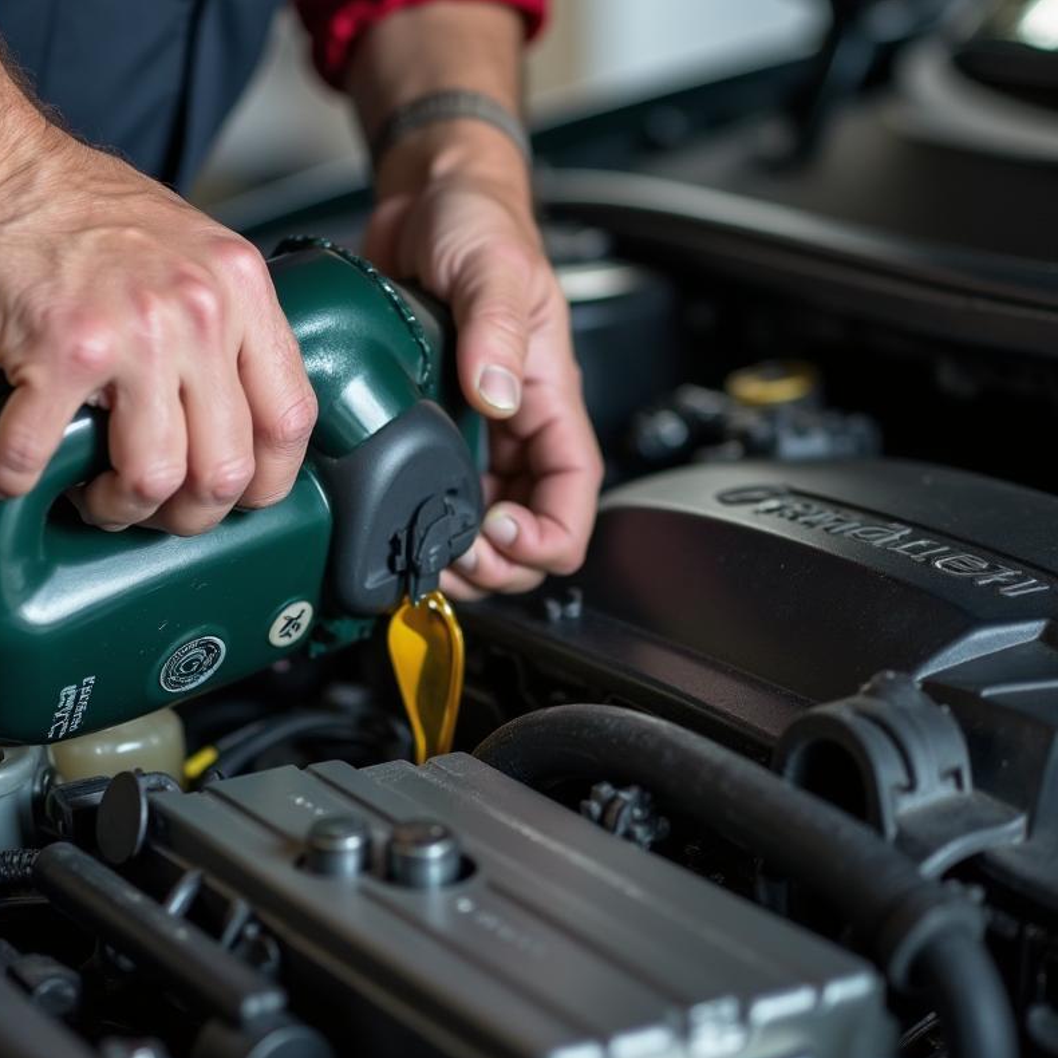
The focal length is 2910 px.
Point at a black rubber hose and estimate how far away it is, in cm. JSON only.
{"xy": [816, 864], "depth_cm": 95.5}
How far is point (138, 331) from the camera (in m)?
1.036
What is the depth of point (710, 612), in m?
1.173
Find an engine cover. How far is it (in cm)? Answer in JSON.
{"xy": [540, 967], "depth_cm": 91.6}
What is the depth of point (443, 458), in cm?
116.9
